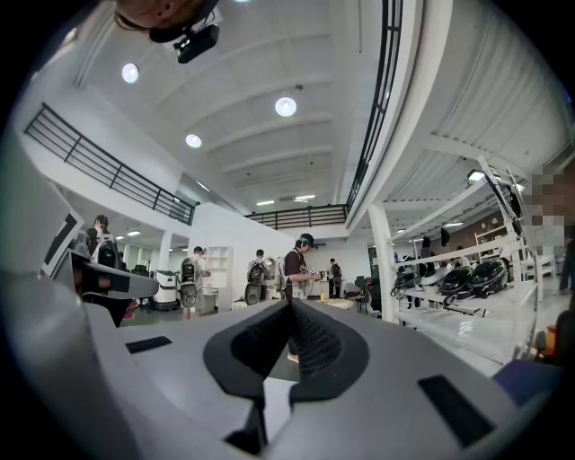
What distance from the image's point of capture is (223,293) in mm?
3419

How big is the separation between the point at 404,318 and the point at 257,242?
396.7 centimetres

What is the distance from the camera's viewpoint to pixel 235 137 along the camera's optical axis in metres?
5.093

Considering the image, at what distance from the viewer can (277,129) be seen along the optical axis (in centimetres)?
493.6

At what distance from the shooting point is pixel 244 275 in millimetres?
3863

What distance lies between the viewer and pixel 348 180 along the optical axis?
6.308 m

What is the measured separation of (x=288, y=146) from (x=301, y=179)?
237.4 centimetres

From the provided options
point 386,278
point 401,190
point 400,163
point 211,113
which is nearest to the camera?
point 400,163

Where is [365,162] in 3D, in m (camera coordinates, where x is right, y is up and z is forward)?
(1.924, 1.772, 3.033)

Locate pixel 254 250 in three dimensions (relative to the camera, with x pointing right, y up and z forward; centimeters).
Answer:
(-109.0, -59.1, 404.0)

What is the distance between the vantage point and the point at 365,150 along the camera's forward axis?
2.837 m

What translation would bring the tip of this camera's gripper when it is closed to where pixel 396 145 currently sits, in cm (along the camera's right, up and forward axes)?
(140.3, 118.3, 123.4)

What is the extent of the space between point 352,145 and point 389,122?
12.650ft

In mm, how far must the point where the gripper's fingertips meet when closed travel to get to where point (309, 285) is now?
1867

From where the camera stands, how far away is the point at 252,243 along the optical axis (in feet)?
13.462

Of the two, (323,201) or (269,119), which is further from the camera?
(323,201)

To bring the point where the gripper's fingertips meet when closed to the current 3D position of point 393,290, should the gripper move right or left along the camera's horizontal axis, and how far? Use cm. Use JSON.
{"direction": "right", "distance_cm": 178.0}

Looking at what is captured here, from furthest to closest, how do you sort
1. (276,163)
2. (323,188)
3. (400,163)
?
(323,188) → (276,163) → (400,163)

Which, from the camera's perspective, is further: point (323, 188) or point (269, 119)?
point (323, 188)

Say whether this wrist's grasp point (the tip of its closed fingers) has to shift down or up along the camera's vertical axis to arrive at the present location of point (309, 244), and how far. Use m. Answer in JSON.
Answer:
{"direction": "down", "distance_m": 0.150}

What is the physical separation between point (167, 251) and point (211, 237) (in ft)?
5.546

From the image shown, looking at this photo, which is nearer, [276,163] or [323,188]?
[276,163]

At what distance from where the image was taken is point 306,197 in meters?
9.271

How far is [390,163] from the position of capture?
161.1 centimetres

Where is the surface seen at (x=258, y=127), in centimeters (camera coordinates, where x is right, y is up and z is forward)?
(-132.4, 427.0, 472.2)

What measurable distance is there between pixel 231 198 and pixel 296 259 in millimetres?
8050

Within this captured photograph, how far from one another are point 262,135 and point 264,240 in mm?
4587
